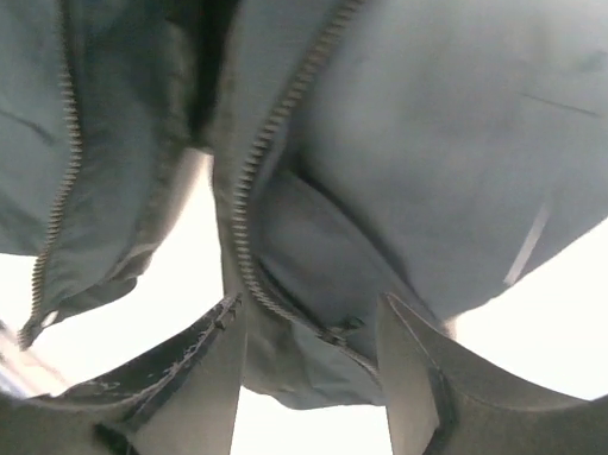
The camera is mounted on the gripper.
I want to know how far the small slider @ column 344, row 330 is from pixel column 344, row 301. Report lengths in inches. About 0.7 inches.
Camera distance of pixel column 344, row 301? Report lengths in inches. About 9.6 inches.
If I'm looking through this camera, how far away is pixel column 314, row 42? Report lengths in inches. About 7.0 inches.
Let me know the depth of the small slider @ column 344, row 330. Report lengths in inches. About 9.8 inches.
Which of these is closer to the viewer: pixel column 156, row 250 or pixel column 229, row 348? Pixel column 229, row 348.
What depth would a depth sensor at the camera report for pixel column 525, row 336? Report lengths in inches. About 10.2 inches.
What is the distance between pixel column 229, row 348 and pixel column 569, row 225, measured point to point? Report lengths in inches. About 7.0 inches.
